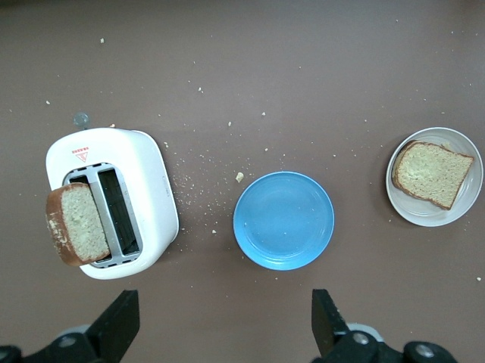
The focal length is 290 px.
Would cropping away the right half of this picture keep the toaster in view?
yes
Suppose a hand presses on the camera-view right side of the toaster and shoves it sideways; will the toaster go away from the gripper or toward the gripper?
away from the gripper
